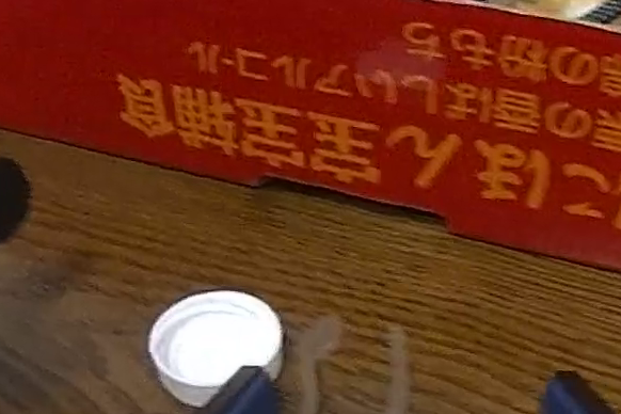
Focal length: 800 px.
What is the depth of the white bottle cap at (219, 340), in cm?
18.2
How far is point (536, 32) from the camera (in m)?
0.173
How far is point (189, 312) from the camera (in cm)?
18.0
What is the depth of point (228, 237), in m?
0.217
